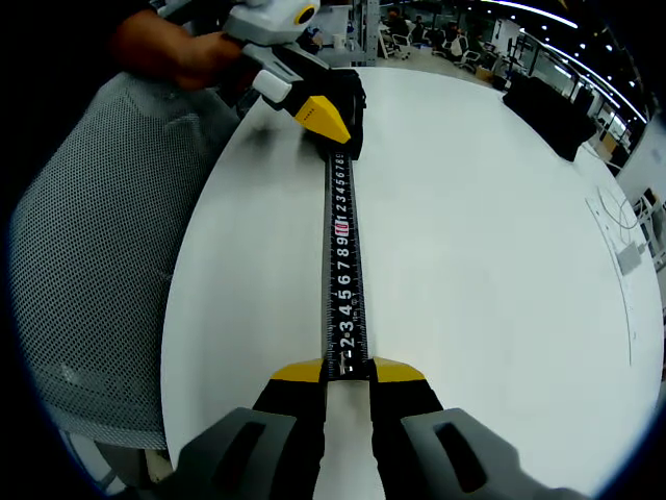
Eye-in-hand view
### In this photo, does pixel (508, 246) lie less than 0.3 metres from the point the shot was taken from? Answer yes or no.
yes

### camera-to-pixel (198, 173) minus camera-to-pixel (512, 238)? (in m)
0.061 metres

### How far is pixel (508, 246) to pixel (441, 284)? (in m)
0.085 metres

### is the camera less than 0.4 metres away from pixel (364, 165)
Answer yes or no.
yes

### Check whether pixel (441, 284) lies at a greater depth than pixel (458, 95). Answer yes or no.
no

